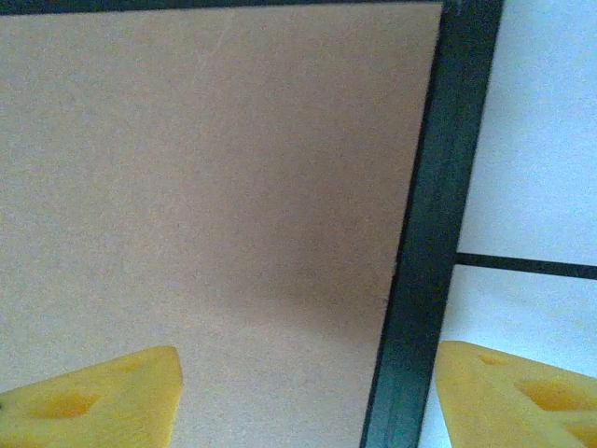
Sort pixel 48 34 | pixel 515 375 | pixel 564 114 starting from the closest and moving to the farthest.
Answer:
1. pixel 515 375
2. pixel 564 114
3. pixel 48 34

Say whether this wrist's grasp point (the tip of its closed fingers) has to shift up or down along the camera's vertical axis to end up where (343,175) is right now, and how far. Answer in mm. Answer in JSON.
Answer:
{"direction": "up", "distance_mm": 52}

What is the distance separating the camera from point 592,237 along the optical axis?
0.106 metres

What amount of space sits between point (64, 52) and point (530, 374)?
0.221 metres

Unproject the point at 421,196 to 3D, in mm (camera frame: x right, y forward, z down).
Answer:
(39, 117, -10)

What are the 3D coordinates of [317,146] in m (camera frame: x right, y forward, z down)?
(0.007, 0.129, -0.029)

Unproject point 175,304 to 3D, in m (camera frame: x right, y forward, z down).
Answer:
(-0.051, 0.153, 0.032)

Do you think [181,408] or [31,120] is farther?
[31,120]

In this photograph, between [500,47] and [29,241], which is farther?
[29,241]

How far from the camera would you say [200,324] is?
0.149 meters

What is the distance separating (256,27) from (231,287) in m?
0.100

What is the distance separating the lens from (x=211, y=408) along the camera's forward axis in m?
0.147

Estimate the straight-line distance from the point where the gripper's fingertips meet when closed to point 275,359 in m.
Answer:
0.049

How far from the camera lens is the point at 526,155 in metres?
0.111

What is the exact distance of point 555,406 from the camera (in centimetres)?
7.0

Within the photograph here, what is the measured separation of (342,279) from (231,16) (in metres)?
0.110

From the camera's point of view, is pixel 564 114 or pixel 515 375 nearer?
pixel 515 375

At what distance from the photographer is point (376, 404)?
12.4 centimetres

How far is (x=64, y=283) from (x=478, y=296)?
17.9 cm

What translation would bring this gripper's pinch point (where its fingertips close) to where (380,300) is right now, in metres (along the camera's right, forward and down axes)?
(0.025, 0.029, -0.011)

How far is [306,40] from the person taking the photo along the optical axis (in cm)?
13.1

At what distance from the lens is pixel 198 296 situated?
150mm

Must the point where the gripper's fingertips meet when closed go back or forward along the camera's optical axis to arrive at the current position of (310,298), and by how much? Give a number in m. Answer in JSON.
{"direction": "forward", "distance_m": 0.039}

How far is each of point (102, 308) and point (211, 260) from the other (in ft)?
0.205

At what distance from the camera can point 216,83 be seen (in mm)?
145

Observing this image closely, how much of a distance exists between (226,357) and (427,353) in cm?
7.6

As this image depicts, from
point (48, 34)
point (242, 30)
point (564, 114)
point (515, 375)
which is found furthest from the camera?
point (48, 34)
